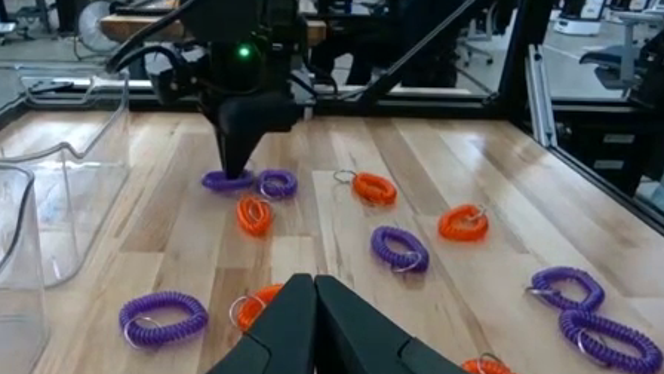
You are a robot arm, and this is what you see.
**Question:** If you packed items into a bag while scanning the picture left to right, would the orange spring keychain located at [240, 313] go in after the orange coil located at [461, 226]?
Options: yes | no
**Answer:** no

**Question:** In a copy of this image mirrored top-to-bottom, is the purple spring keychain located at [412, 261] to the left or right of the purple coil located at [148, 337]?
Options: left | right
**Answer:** right

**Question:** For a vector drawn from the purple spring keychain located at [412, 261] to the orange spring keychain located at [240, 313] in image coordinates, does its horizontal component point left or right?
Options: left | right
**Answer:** left

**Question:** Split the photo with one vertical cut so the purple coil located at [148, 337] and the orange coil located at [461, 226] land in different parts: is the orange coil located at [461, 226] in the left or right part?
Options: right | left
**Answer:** right

